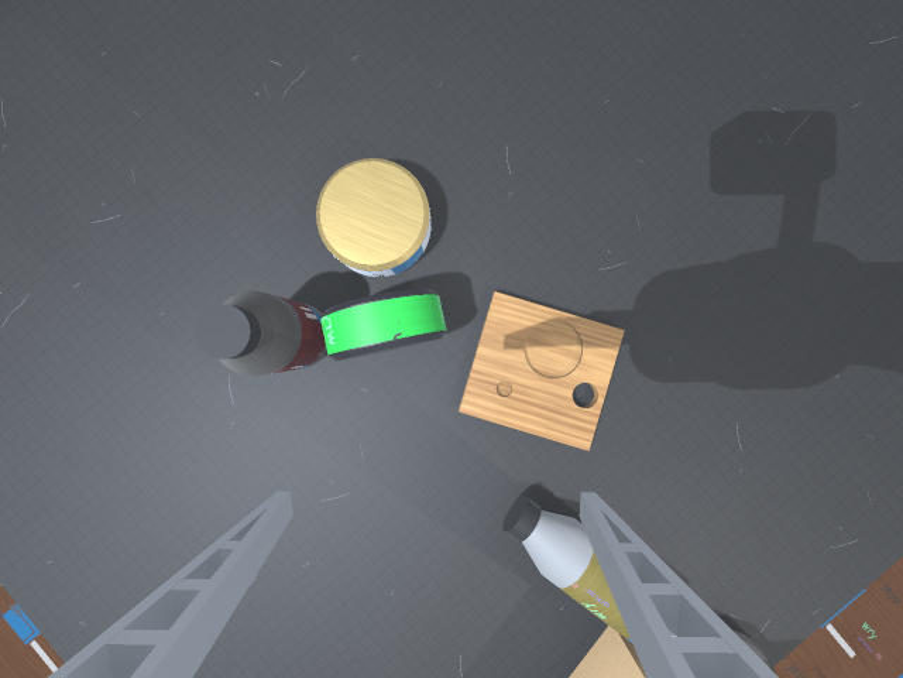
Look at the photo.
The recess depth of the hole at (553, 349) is 4 mm.
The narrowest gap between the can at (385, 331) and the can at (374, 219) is 24 mm.
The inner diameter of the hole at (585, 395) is 21 mm.
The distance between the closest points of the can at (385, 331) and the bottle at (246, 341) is 8 mm.
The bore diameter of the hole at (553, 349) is 47 mm.
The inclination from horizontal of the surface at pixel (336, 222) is 0°.
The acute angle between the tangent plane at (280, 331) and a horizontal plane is 59°.
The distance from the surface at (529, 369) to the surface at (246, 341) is 205 mm.
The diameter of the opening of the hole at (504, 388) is 13 mm.
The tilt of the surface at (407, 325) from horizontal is 27°.
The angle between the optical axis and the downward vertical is 1°.
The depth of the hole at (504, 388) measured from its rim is 5 mm.
